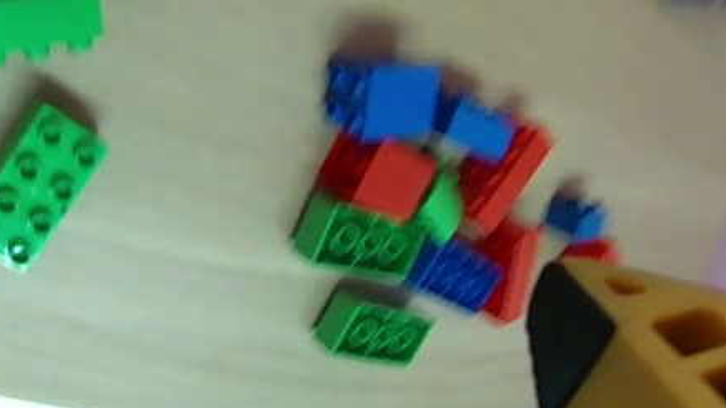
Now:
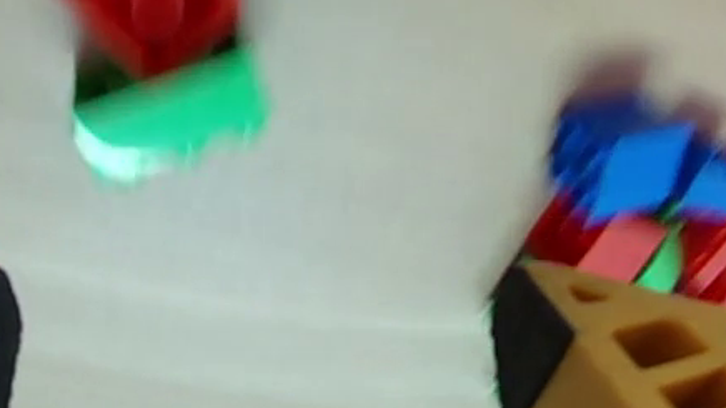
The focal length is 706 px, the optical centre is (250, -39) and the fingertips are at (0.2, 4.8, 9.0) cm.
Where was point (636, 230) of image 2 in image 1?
[405, 161]
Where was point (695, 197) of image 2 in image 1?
[457, 138]
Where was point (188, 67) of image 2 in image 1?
out of view
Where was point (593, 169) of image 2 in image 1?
[357, 98]
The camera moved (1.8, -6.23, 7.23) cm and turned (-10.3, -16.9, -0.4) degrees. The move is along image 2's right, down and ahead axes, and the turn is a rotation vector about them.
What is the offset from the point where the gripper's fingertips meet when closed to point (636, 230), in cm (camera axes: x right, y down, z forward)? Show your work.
Match in image 1: (405, 161)
Lens distortion: too large to triangulate
Estimated depth ≈ 21.2 cm
Right of the camera ≈ 14.2 cm
Down from the camera ≈ 9.8 cm
Offset = (right, down, depth) - fingertips = (14.2, 9.8, 21.2) - (0.2, 4.8, 9.0) = (14.0, 5.0, 12.2) cm
Would closing now pinch that exact spot? no
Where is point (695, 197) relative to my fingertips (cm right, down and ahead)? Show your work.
Match in image 1: (457, 138)
Lens distortion: too large to triangulate
Estimated depth ≈ 21.5 cm
Right of the camera ≈ 17.1 cm
Down from the camera ≈ 9.0 cm
Offset = (right, down, depth) - fingertips = (17.1, 9.0, 21.5) - (0.2, 4.8, 9.0) = (16.9, 4.2, 12.5) cm
Would closing now pinch that exact spot? no
